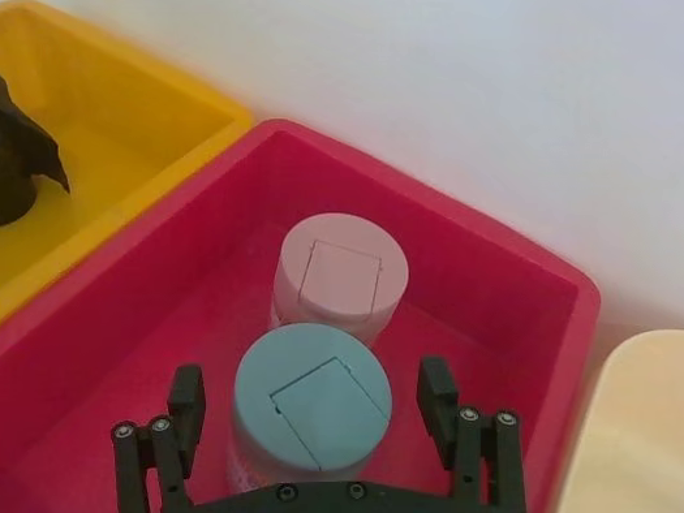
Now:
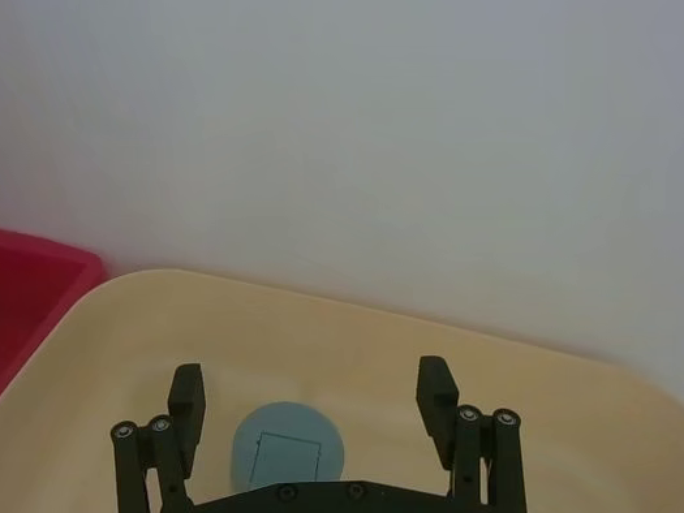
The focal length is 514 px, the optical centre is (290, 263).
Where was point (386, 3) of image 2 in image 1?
out of view
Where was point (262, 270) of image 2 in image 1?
out of view
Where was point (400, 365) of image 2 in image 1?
out of view
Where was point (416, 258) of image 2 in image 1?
out of view
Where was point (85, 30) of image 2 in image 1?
out of view
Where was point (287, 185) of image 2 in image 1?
out of view
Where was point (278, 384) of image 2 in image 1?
out of view
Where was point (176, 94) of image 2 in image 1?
out of view
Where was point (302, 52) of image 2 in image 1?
out of view
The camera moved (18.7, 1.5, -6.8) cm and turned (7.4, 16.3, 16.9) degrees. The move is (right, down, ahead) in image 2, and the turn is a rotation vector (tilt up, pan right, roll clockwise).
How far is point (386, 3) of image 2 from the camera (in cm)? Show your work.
Same point in image 1: out of view, so can't triangulate
Depth by eye ≈ 21.2 cm
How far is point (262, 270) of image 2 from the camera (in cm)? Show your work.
Same point in image 1: out of view, so can't triangulate
Depth by eye ≈ 31.6 cm
